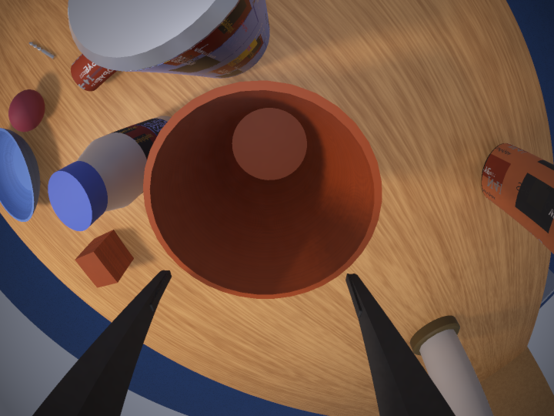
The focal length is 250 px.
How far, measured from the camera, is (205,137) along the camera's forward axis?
0.391ft

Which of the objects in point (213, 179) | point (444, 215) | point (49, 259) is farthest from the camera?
point (49, 259)

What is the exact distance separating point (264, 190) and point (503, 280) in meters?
0.414

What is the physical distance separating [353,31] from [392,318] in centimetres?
33.2

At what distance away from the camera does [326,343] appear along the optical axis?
311mm

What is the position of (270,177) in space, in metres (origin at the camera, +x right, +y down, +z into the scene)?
(-0.005, -0.024, 0.193)

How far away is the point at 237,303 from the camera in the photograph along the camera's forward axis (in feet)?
0.877

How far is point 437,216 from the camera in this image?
213 millimetres

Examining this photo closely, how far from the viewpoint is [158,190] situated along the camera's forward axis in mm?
88

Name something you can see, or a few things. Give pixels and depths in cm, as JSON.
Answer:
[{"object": "can", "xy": [171, 35], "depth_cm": 4.9}, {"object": "bottle", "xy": [104, 175], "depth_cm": 9.3}, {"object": "cup", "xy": [262, 189], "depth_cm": 18.0}, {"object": "bowl", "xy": [18, 176], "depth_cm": 18.6}, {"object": "ball", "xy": [26, 110], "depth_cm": 12.7}, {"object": "cube", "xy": [105, 260], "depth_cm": 19.8}]

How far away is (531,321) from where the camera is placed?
377 millimetres

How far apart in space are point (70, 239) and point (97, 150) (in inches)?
9.16

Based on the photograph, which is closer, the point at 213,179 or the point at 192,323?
the point at 213,179

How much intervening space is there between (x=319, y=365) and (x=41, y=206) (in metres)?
0.475

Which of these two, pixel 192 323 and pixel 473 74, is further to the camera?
pixel 192 323

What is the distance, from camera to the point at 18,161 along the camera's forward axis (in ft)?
0.581

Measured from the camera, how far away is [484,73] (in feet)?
0.472

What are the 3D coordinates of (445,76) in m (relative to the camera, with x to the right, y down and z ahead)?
(0.142, -0.110, 0.151)
